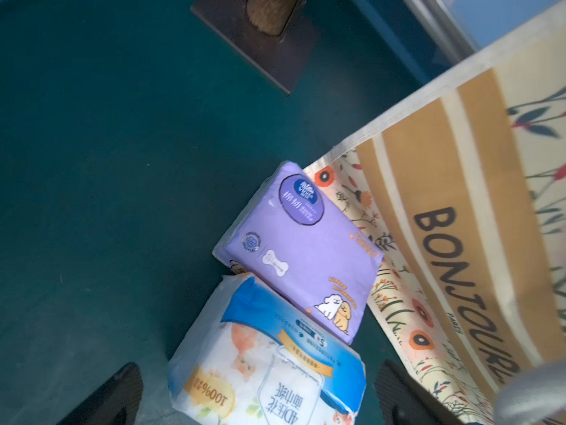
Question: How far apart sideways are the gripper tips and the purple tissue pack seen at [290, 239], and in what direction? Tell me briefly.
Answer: 2 centimetres to the right, more or less.

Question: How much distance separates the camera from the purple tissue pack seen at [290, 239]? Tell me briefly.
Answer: 19 centimetres from the camera.

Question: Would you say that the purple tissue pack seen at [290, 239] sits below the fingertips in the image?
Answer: No.

